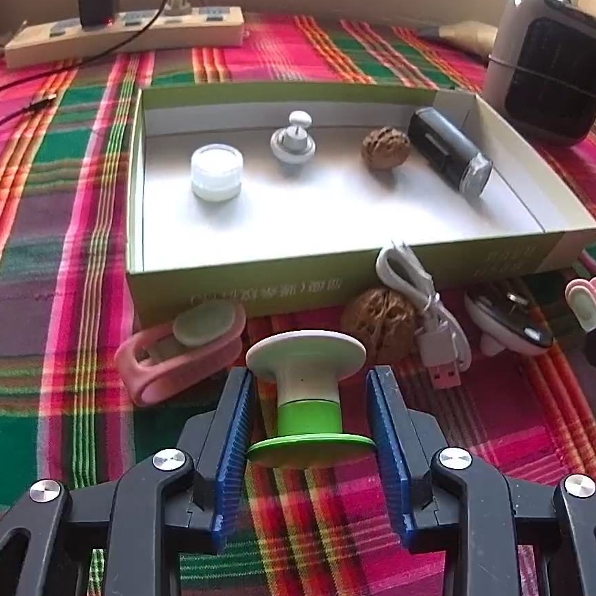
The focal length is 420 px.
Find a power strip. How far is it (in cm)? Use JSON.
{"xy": [122, 30], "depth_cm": 32.6}
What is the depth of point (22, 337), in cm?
14.6
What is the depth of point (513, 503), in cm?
6.7
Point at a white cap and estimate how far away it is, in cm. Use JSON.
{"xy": [217, 173], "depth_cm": 20.0}
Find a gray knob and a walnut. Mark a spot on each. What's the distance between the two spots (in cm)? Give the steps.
Gray knob: pixel (294, 142), depth ≈ 22.7 cm
Walnut: pixel (381, 323), depth ≈ 14.4 cm
Gap across the image ≈ 9.6 cm
Depth gap = 22.7 - 14.4 = 8.3 cm
Distance = sqrt(gap across the image^2 + depth gap^2) = sqrt(9.6^2 + 8.3^2) = 12.7 cm
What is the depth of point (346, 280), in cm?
16.4
